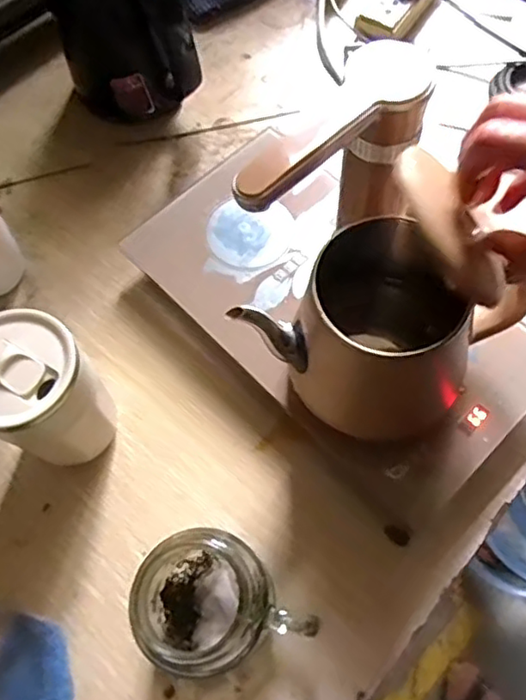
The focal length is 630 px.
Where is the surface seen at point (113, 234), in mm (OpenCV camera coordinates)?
(-150, -117, 643)

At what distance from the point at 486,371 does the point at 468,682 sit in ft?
2.585

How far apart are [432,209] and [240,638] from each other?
0.274 m

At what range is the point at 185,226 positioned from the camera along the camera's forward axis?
0.573m

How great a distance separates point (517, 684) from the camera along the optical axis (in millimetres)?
1038

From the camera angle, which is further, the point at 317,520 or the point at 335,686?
the point at 317,520

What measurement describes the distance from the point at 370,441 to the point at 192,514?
16.3 centimetres

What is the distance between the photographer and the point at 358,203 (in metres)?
0.505

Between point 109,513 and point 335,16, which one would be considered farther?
point 335,16

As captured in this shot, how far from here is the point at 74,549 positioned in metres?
0.524

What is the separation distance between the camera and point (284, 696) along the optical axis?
0.471 meters

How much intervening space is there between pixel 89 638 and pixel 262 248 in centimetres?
35.0

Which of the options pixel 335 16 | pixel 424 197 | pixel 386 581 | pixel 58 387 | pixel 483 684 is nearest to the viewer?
pixel 424 197

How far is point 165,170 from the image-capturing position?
0.666m

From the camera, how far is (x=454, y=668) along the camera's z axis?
42.10 inches

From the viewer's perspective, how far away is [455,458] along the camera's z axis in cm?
49.2

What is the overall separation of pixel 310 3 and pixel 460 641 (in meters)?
1.028

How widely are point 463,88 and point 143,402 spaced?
0.493m

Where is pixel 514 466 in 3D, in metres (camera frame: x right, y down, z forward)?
(0.214, 0.100, 0.525)

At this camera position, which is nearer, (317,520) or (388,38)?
(317,520)

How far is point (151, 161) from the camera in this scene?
67.0 centimetres

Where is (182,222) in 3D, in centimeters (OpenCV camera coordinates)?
(-7.3, -11.6, 57.4)

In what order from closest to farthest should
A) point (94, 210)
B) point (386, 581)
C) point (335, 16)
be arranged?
point (386, 581) < point (94, 210) < point (335, 16)
